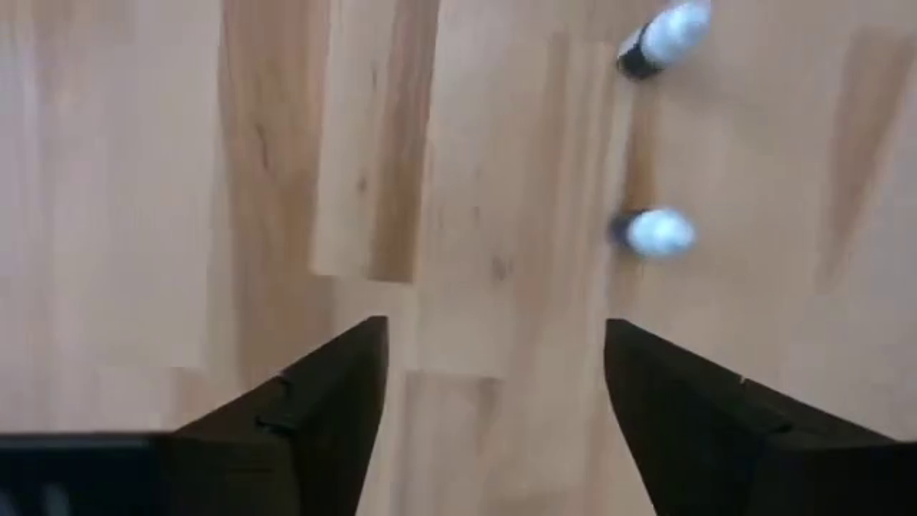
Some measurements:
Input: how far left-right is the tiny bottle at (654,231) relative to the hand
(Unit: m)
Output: Right 0.061 metres.
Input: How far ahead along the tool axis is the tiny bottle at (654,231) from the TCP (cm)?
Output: Around 6.9 centimetres.
